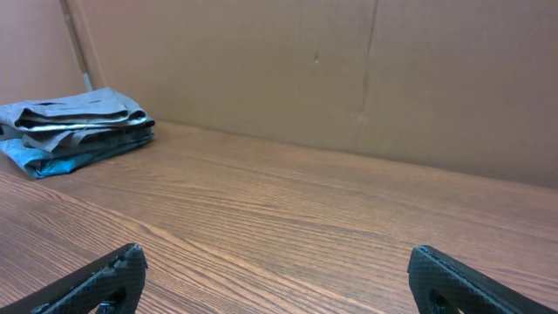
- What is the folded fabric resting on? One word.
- Table
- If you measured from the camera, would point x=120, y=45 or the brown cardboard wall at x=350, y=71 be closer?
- The brown cardboard wall at x=350, y=71 is closer to the camera.
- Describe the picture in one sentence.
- A pile of folded grey and blue cloth sits at the left of a mostly empty wood-grain surface in front of a plain brown wall, with dark gripper fingers at the bottom corners.
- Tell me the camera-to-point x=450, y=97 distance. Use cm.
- That's 50.8 cm.
